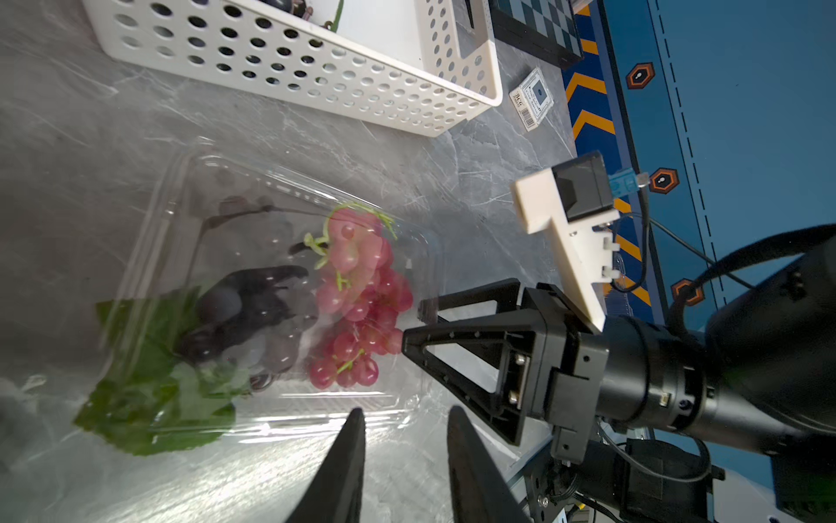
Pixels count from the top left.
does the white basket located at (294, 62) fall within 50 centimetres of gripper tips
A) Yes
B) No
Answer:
A
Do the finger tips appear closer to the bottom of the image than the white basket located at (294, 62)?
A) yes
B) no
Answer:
A
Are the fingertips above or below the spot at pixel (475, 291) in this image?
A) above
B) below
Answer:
B
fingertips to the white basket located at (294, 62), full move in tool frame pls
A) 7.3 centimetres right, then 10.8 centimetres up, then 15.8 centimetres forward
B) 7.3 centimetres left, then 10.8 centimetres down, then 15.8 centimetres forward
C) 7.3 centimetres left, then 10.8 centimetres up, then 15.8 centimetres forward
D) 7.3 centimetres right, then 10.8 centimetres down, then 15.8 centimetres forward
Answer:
C
